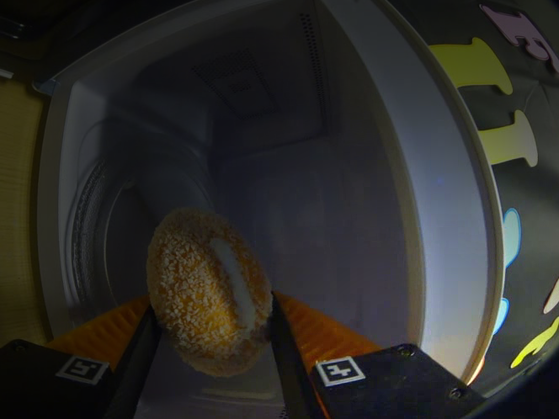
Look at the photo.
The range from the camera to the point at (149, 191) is 200 mm.
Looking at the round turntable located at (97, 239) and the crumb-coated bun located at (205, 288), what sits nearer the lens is the crumb-coated bun.
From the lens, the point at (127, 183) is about 175 mm away.
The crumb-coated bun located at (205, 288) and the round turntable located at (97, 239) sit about 92 mm from each other.
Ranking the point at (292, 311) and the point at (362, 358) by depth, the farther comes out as the point at (292, 311).
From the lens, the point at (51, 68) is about 108 mm away.
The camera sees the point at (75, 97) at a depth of 126 mm.
